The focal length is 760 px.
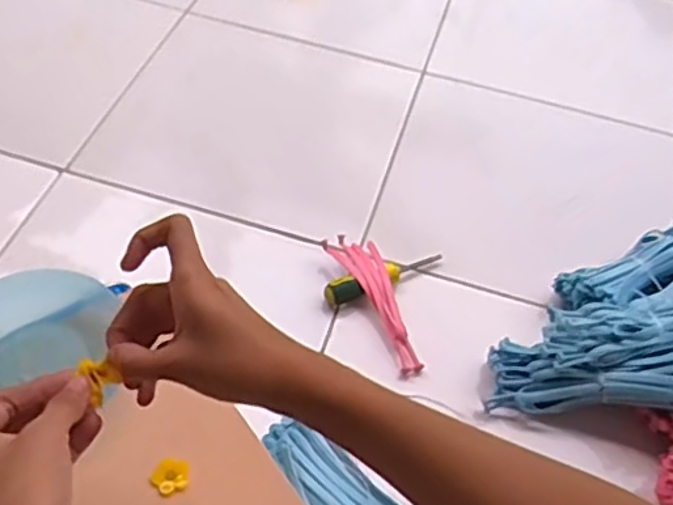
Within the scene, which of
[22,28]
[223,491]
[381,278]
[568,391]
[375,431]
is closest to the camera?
[375,431]

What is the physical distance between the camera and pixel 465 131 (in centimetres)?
140.1

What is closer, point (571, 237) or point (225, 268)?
point (225, 268)

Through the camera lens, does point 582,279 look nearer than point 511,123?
Yes

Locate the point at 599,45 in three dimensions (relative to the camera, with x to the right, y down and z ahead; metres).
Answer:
(0.461, -0.364, 1.357)

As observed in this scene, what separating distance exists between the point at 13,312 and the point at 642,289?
25.99 inches

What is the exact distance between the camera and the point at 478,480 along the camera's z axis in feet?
1.067

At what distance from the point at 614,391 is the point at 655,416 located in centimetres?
4.6

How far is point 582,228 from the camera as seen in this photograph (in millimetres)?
1318

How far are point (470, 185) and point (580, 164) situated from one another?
28.7 cm

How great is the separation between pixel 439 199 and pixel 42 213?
86.6 cm

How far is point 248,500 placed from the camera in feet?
1.587

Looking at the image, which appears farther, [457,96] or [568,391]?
[457,96]

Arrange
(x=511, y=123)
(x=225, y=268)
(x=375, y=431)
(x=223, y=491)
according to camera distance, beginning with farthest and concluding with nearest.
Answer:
1. (x=511, y=123)
2. (x=225, y=268)
3. (x=223, y=491)
4. (x=375, y=431)

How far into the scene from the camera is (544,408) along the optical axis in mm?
790

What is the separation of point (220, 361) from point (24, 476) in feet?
0.334

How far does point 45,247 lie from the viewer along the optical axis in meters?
0.884

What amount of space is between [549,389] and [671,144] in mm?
475

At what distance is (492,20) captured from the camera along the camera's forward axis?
1.444 m

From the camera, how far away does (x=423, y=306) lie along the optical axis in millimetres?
868

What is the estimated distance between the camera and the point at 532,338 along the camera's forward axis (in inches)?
33.31

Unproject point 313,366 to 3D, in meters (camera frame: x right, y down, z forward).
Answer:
(-0.011, 0.056, 0.372)

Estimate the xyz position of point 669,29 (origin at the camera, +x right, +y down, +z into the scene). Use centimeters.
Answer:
(56.2, -37.7, 130.8)
